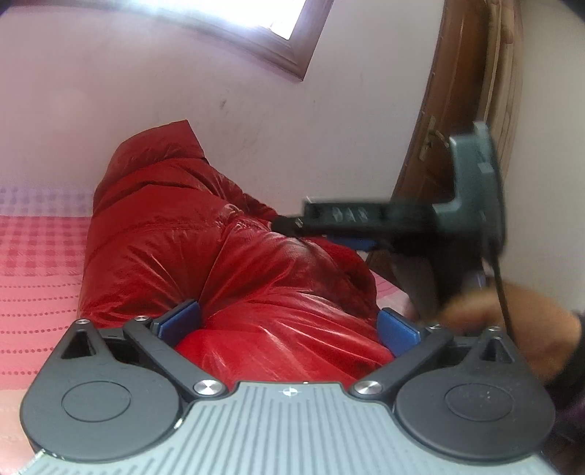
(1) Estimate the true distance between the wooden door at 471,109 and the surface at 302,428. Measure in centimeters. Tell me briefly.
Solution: Around 114.8 cm.
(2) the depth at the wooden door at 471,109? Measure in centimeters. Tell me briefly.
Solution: Maybe 77.8 cm.
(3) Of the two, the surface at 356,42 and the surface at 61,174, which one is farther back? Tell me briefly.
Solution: The surface at 356,42 is the more distant one.
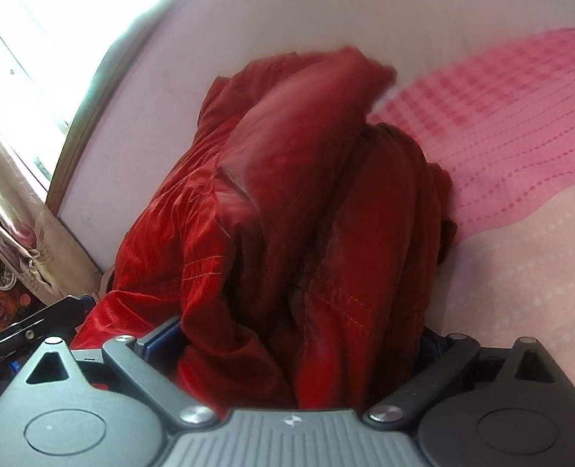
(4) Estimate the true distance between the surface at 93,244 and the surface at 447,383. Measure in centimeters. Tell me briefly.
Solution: Around 107.2 cm.
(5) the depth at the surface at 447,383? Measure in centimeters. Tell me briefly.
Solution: Maybe 6.4 cm.
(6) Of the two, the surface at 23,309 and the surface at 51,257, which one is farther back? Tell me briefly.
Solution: The surface at 23,309 is the more distant one.
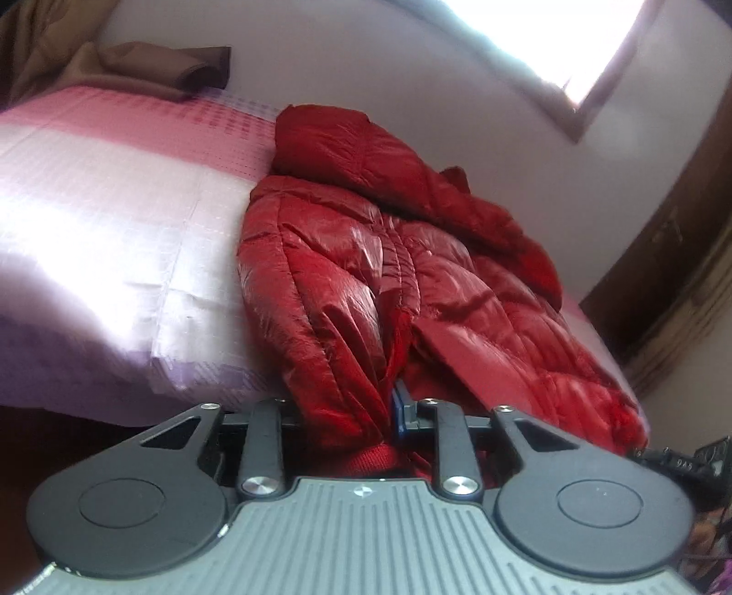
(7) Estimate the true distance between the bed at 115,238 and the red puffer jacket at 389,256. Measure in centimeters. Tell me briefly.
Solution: Around 20.9 cm.
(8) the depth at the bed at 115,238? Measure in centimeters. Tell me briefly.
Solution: Maybe 18.6 cm.
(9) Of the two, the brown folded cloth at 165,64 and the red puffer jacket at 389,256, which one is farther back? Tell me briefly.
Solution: The brown folded cloth is the more distant one.
